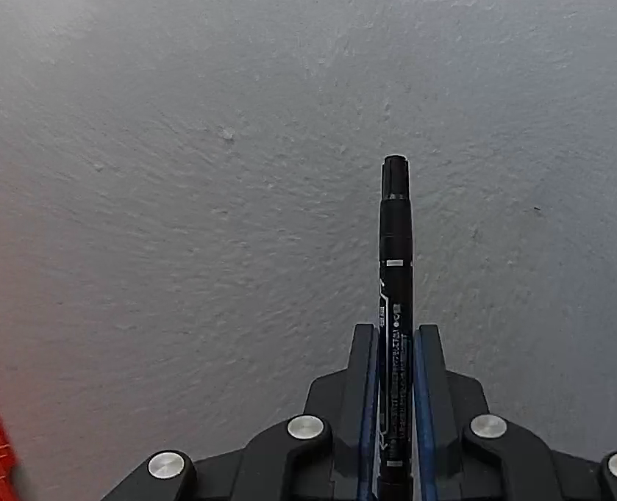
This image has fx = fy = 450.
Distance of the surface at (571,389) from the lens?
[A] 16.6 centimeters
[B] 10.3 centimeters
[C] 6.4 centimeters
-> A
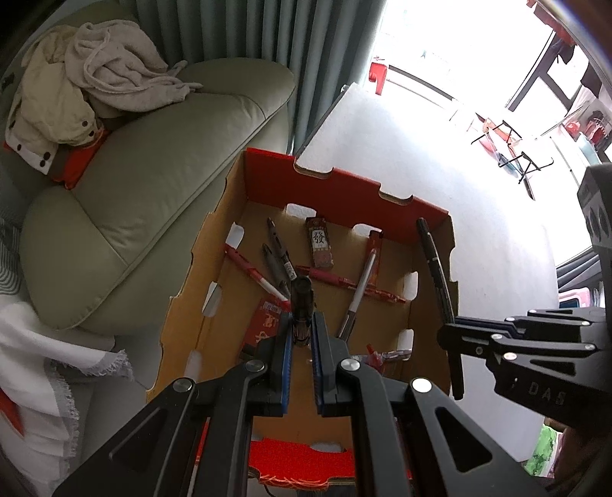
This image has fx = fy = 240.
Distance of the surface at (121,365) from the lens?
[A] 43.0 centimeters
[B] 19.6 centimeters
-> A
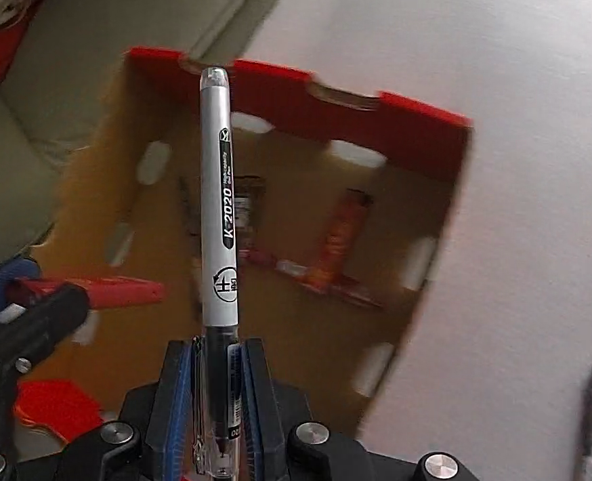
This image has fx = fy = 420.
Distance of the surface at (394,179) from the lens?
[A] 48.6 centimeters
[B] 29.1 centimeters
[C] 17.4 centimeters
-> B
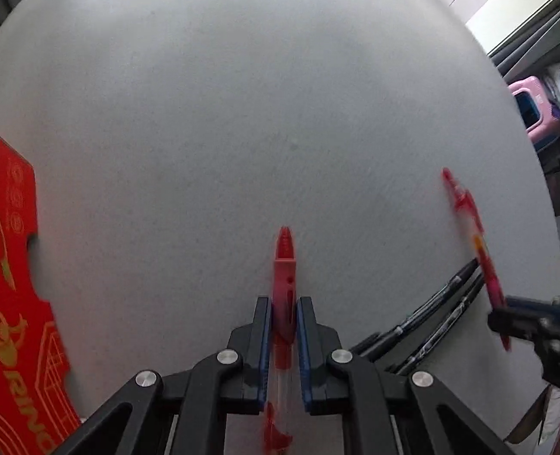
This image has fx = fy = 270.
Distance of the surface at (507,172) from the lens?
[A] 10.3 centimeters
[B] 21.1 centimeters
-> B
